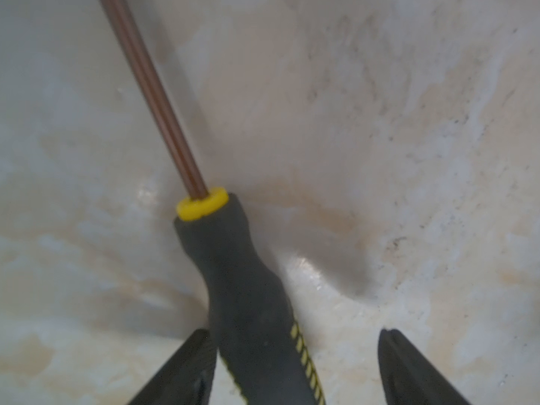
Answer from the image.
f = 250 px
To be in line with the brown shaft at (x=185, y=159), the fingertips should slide 1.1 inches left.
